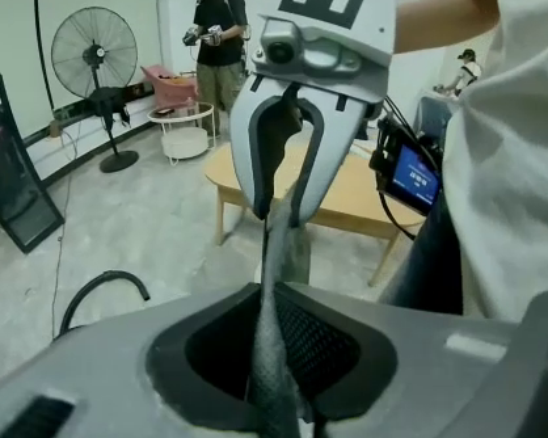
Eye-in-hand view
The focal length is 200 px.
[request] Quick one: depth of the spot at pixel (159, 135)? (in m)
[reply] 2.11
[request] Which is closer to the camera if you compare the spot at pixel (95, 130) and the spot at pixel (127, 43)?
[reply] spot at pixel (127, 43)
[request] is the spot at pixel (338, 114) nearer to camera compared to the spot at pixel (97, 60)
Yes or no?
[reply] yes
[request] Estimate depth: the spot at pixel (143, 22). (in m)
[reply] 1.55
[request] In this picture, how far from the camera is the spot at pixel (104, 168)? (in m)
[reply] 1.50
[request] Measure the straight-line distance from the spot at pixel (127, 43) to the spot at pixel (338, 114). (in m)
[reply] 2.12
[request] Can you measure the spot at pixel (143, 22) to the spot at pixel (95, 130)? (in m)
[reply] 1.70
